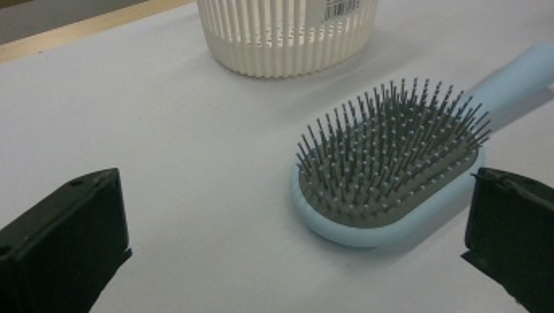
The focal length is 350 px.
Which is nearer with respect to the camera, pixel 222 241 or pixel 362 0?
pixel 222 241

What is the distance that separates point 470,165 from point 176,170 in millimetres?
170

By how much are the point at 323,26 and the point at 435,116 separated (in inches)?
3.99

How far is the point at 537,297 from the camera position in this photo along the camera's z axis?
0.07 metres

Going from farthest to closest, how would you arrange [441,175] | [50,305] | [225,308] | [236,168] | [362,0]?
[362,0]
[236,168]
[441,175]
[225,308]
[50,305]

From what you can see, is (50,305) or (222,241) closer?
(50,305)

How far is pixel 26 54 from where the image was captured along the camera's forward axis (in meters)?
0.37

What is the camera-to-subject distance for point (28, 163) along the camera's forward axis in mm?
225

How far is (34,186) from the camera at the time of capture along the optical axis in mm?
211

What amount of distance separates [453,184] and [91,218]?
7.00 inches

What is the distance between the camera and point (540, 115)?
246mm

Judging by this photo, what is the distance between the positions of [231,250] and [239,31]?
158 millimetres

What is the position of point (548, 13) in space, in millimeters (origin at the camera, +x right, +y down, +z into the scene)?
(269, -142, 352)

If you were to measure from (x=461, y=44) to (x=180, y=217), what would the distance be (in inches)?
11.19

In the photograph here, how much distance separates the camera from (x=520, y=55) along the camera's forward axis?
0.867ft

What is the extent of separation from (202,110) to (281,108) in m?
0.06

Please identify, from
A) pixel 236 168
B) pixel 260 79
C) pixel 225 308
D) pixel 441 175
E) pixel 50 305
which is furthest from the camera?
pixel 260 79

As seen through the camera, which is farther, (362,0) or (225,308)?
(362,0)

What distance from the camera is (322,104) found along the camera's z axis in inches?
10.26

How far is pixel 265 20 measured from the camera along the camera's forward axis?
9.48 inches

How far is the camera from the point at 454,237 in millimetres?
183

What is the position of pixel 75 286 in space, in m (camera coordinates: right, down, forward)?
(-0.042, 0.027, 0.072)

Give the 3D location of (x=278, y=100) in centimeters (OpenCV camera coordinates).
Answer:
(0.1, -4.2, 26.5)
